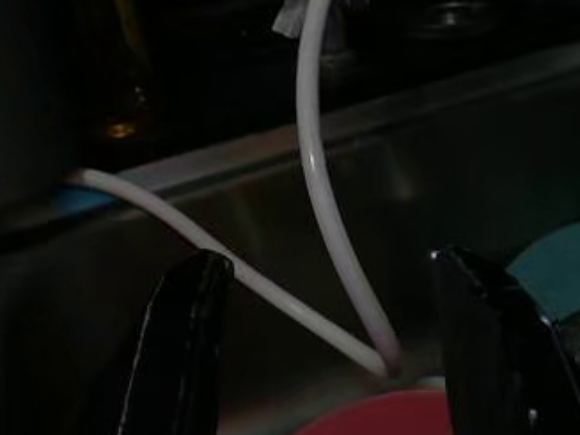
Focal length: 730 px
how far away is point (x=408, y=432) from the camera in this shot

I'd estimate 34.4cm.

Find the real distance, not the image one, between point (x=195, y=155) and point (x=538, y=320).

Roughly 37.4cm in a straight line.

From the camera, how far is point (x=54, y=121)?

38.4cm, roughly.

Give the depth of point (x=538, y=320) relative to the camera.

Roughly 8.2cm.

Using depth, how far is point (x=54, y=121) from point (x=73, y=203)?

5.6cm or so.

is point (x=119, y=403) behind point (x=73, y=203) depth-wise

No

